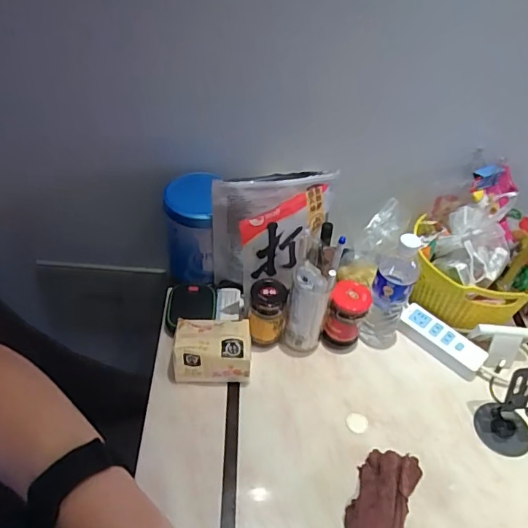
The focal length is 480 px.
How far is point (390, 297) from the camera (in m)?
0.775
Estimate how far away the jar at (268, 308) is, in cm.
82.4
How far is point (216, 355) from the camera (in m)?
0.757
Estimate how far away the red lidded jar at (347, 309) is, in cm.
83.2
